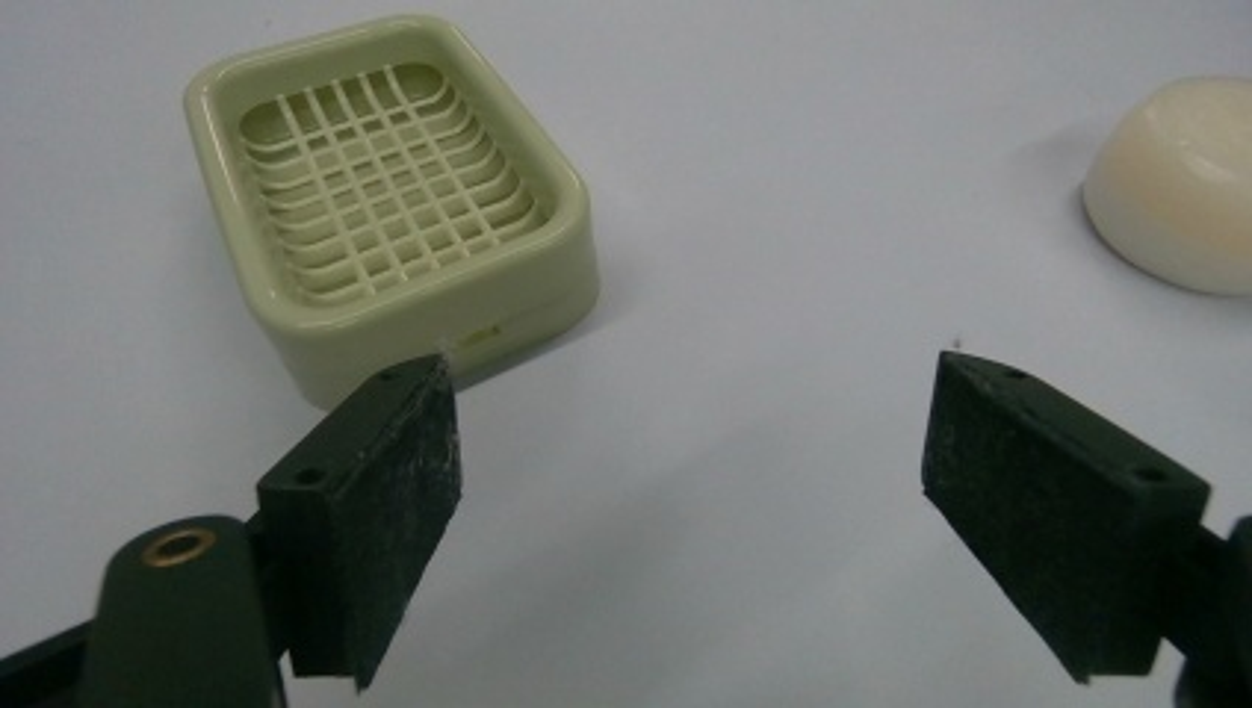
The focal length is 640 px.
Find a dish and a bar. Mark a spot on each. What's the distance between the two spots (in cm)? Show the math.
Dish: at (394, 193), depth ≈ 18.4 cm
Bar: at (1182, 184), depth ≈ 17.3 cm
Offset in the image plane ≈ 21.8 cm
Depth offset = 18.4 - 17.3 = 1.1 cm
Total distance = √(offset in the image plane² + depth offset²) = √(21.8² + 1.1²) = 21.8 cm
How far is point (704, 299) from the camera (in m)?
0.18
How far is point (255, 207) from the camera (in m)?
0.16
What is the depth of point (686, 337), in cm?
17.7
